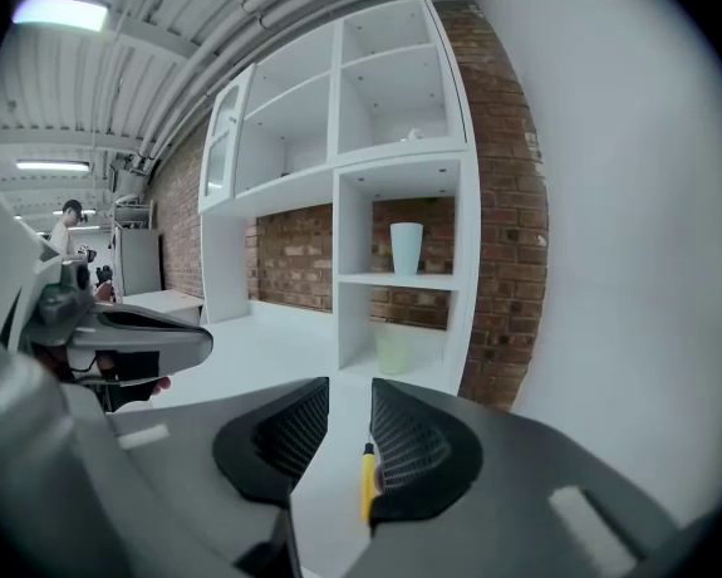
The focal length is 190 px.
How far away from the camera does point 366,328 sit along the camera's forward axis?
62.4cm

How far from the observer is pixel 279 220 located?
0.880 meters

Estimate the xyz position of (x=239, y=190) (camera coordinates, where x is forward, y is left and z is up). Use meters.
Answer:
(0.559, 0.429, 0.352)

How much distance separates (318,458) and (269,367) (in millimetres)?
311

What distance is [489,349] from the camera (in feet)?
1.990

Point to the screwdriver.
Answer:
(367, 480)

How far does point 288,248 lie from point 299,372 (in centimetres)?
62.3

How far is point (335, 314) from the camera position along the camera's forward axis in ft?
1.455

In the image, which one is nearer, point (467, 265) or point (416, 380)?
point (467, 265)

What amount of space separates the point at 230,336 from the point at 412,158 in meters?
0.823

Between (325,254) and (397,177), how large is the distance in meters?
0.474

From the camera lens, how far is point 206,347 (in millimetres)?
125

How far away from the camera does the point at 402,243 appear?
44.3cm

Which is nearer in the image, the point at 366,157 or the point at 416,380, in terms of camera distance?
the point at 366,157

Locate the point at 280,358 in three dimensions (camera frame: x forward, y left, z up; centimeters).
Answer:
(52.4, 24.1, -21.0)

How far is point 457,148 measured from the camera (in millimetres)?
290

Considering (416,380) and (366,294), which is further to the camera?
(366,294)

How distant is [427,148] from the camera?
311 mm
